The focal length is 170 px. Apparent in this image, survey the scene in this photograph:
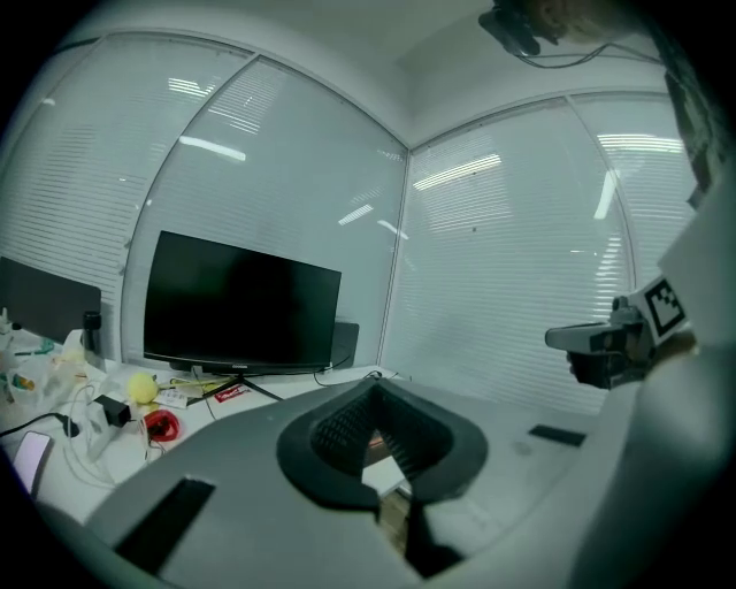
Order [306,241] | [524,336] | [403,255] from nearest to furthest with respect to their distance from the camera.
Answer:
[524,336], [306,241], [403,255]

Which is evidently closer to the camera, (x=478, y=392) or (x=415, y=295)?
(x=478, y=392)

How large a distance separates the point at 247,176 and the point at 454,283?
3.479 ft

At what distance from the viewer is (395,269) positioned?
1.065 m

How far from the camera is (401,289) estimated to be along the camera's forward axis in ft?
3.301

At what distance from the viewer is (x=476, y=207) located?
726 millimetres

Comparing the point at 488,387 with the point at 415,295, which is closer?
the point at 488,387

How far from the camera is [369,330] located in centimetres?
101.2

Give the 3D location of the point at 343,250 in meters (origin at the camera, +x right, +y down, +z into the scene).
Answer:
(-0.138, -0.231, 0.884)

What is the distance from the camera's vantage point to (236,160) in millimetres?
533

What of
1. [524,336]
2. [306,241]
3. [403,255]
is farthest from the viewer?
[403,255]

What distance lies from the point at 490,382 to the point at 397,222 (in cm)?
103.3

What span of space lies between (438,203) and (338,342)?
95.4 centimetres

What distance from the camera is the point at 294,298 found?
60.8 cm

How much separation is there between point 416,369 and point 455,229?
0.752 meters

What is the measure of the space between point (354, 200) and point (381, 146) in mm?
529

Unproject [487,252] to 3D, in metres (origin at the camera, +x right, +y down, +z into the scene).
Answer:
(0.522, -0.187, 0.679)

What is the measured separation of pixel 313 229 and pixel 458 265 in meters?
0.714

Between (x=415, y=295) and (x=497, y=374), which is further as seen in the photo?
(x=415, y=295)

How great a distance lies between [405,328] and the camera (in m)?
0.944

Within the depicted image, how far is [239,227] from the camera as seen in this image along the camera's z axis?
1.933 ft

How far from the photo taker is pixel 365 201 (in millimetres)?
944

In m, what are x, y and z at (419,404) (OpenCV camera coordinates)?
(0.022, 0.050, 0.070)
